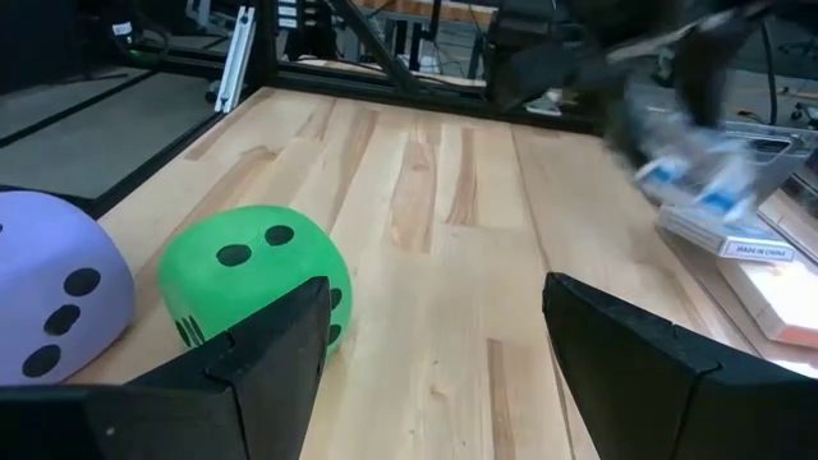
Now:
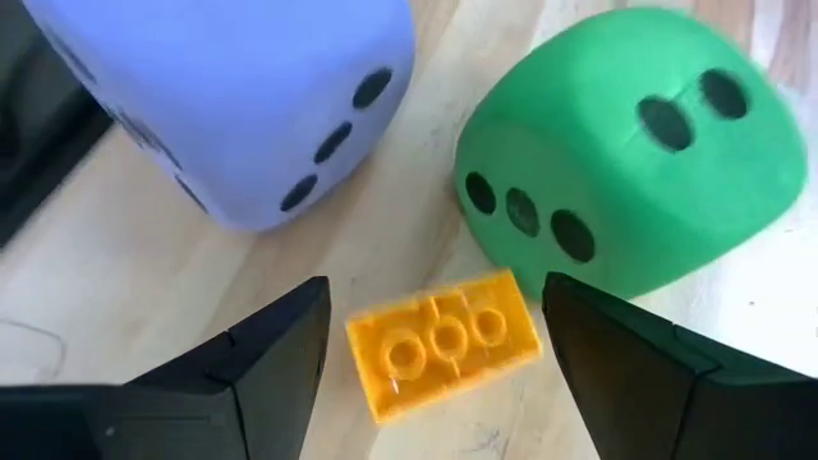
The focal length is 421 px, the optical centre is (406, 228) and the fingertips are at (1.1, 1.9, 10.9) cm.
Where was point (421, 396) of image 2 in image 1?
out of view
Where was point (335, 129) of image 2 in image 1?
[58, 310]
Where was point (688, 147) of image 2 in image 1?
[243, 262]
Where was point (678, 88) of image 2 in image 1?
[250, 238]
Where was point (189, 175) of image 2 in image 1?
out of view
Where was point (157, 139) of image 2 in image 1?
out of view
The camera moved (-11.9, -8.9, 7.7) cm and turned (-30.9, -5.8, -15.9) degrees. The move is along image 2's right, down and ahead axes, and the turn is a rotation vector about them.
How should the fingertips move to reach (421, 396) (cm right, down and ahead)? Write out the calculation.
Same point in image 1: out of view, so can't triangulate
Estimated depth ≈ 11.8 cm
Right of the camera = (x − centre x) × depth / focal length = (421 − 406) × 11.8 / 421 = 0.4 cm
Down from the camera = (y − centre y) × depth / focal length = (396 − 228) × 11.8 / 421 = 4.7 cm
From the fingertips = (right, down, depth) − fingertips = (0.4, 4.7, 11.8) − (1.1, 1.9, 10.9) = (-0.7, 2.8, 0.9) cm
Between the fingers? no
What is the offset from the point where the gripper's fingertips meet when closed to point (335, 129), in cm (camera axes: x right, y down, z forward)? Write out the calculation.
Same point in image 1: (58, 310)
Lens distortion: small
Corrected for the turn = (58, 310) rotated by (30.9, 5.8, 15.9) degrees = (116, -18)
Parallax in x = 116 − 335 = -219 px
Pixels from centre = 116 − 406 = -290 px
Depth = (focal length × move right − pixels from centre × move ahead) / parallax = (421 × (-11.9) − (-290) × 7.7) / (-219) = (-5009.9 − (-2233)) / (-219) = -2776.9 / (-219) = 12.7 cm
Right of the camera = (x − centre x) × depth / focal length = (335 − 406) × 12.7 / 421 = -2.1 cm
Down from the camera = (y − centre y) × depth / focal length = (129 − 228) × 12.7 / 421 = -3.0 cm
From the fingertips = (right, down, depth) − fingertips = (-2.1, -3.0, 12.7) − (1.1, 1.9, 10.9) = (-3.2, -4.9, 1.8) cm
Between the fingers? no
